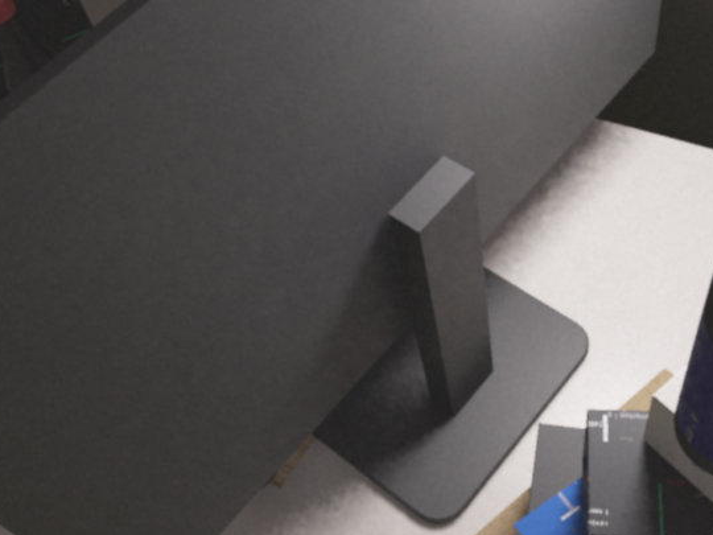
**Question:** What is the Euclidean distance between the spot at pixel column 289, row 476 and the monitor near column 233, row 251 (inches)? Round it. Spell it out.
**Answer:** fourteen inches

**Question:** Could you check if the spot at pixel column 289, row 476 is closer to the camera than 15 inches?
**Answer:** nope

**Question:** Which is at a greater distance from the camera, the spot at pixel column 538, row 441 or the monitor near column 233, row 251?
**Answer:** the spot at pixel column 538, row 441

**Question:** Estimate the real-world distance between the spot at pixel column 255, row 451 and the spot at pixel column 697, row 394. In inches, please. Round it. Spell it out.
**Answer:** twelve inches

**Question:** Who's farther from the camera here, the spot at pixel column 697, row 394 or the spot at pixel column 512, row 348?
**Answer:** the spot at pixel column 512, row 348

